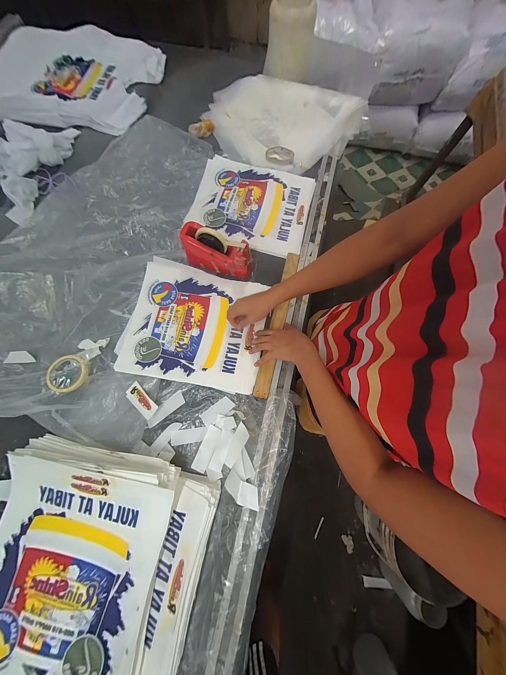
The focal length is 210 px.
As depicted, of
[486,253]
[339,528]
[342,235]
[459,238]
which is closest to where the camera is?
[486,253]

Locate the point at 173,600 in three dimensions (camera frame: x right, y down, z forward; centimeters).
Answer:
(-15.1, 49.9, 40.3)

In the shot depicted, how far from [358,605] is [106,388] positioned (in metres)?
1.655

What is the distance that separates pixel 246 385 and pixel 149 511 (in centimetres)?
32.3

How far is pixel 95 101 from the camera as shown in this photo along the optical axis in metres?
0.910

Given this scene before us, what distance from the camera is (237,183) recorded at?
2.415 feet

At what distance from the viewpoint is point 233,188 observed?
731 mm

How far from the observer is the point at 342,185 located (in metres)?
1.689

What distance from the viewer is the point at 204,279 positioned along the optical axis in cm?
64.4

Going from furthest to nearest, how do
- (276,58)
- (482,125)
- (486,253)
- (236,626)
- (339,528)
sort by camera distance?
(339,528), (482,125), (276,58), (236,626), (486,253)

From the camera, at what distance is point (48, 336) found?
2.030ft

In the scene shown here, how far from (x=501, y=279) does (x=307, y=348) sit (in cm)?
28.5

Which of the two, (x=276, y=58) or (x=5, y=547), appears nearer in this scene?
(x=5, y=547)

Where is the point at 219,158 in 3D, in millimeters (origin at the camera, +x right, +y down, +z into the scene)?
(-122, -644, 765)

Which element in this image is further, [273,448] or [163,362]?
[163,362]

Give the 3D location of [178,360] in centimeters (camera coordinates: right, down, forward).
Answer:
(-20.4, 6.3, 58.5)

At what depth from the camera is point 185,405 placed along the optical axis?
0.556 meters

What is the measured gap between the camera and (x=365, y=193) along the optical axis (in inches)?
65.45

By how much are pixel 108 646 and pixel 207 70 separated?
1.846 meters

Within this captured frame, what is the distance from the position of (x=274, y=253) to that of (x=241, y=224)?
5.72 inches

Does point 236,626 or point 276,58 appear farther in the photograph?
point 276,58

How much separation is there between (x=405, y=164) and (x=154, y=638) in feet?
8.887

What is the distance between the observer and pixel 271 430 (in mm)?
517
